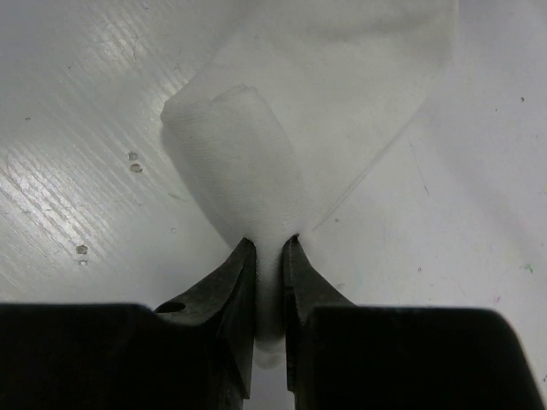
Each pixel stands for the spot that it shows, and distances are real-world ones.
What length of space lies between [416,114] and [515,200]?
0.084 metres

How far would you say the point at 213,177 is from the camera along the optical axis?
0.143 m

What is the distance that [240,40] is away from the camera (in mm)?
157

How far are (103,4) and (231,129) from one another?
7.5 centimetres

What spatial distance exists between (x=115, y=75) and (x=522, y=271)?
0.242 m

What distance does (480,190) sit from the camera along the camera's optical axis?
19.5cm

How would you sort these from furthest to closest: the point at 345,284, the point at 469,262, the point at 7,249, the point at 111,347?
the point at 469,262
the point at 345,284
the point at 7,249
the point at 111,347

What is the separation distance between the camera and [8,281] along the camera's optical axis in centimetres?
13.3

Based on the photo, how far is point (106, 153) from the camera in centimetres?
14.3

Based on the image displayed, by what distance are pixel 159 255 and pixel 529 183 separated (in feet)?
0.707

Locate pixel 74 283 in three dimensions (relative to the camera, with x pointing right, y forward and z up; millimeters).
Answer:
(-79, 139, -31)

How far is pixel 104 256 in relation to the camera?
0.142 meters

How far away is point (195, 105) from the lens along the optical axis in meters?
0.142

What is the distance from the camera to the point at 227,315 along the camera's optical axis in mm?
71

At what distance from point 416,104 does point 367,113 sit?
32 millimetres

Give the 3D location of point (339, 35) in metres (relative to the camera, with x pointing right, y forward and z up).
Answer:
(0.031, 0.161, 0.080)

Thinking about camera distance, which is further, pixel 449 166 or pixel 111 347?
pixel 449 166

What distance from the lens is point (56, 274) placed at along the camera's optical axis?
0.137 meters

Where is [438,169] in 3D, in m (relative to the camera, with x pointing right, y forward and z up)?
(0.090, 0.187, 0.019)

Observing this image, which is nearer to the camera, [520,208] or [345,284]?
[345,284]

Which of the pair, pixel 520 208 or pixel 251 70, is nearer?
pixel 251 70

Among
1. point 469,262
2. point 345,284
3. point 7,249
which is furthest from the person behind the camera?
point 469,262

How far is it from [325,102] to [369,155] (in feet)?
0.112
